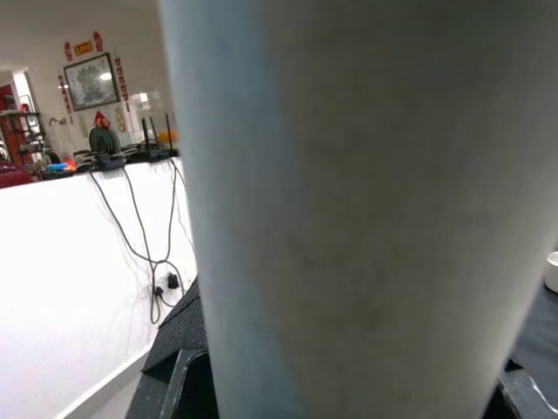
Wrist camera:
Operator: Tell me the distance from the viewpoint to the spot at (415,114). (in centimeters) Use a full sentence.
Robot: Along the camera's viewing axis, the spot at (415,114) is 4.3 centimeters out.
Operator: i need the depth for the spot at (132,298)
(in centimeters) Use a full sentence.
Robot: The depth of the spot at (132,298) is 133.6 centimeters.
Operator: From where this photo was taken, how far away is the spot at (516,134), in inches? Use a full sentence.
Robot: The spot at (516,134) lies at roughly 1.7 inches from the camera.
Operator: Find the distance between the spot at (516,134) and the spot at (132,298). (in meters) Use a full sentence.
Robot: A string stretched from the spot at (516,134) to the spot at (132,298) would measure 1.471 meters.
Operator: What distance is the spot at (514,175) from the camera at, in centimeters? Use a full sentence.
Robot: Measured from the camera, the spot at (514,175) is 4.5 centimeters away.
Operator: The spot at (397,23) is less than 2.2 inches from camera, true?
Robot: Yes
